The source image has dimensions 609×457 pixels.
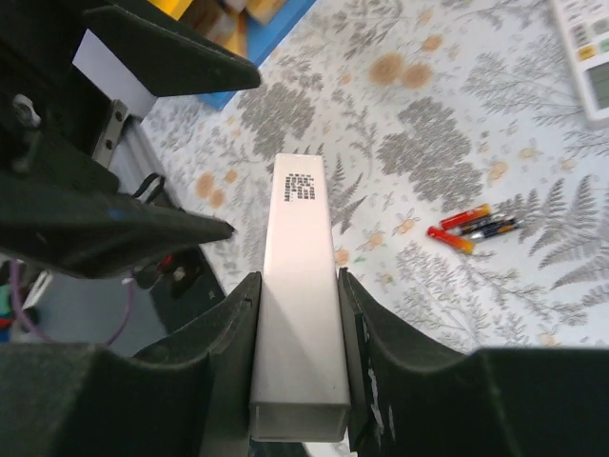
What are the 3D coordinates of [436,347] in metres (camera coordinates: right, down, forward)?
(0.027, 0.023, 0.076)

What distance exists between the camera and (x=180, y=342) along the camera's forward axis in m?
0.080

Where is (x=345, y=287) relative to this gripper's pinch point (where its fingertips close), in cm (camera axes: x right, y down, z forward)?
(1.5, -0.1, -2.4)

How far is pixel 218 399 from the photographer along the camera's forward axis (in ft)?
0.240

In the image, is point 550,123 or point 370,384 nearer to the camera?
point 370,384

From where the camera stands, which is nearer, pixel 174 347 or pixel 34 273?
pixel 174 347

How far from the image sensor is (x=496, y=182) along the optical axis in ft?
1.093

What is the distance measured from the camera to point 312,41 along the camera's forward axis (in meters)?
0.502

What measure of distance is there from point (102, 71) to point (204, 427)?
74.4 centimetres

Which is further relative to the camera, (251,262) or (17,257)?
(251,262)

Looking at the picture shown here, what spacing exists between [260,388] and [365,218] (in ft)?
1.019

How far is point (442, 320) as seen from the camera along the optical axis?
33.4 centimetres

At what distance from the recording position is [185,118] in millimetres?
635

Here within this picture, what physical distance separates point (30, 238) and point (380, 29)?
1.417 feet

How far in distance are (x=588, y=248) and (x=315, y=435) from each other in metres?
0.282

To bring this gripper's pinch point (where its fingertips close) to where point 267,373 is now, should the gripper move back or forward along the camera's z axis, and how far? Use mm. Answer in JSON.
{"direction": "back", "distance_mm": 42}

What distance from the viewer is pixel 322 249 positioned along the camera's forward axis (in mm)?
151

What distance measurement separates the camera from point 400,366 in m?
0.057

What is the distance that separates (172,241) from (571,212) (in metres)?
0.302

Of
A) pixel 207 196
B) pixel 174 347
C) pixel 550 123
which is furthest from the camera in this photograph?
pixel 207 196

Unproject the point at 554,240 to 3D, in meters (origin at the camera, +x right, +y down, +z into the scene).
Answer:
(0.201, 0.006, 0.299)

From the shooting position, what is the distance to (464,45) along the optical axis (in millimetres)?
379

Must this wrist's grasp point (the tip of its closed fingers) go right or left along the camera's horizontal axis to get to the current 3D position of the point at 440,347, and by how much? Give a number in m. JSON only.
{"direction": "right", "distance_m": 0.029}

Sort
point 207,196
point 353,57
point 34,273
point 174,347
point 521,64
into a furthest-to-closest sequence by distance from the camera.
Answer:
point 34,273
point 207,196
point 353,57
point 521,64
point 174,347

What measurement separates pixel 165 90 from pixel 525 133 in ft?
0.980

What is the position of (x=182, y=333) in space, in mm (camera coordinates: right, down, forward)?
(-28, 23, 85)

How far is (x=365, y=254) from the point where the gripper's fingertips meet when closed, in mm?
250
